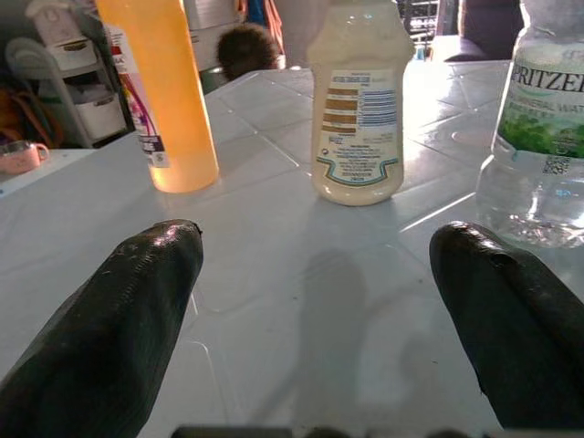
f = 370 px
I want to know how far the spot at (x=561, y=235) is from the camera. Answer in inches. 7.3 inches
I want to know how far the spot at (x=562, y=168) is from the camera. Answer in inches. 6.6 inches
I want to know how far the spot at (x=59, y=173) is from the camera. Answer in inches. 14.0 inches
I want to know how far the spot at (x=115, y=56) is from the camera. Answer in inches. 9.1 inches
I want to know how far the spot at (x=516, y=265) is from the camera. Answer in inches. 2.8 inches
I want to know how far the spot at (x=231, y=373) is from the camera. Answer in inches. 5.8 inches
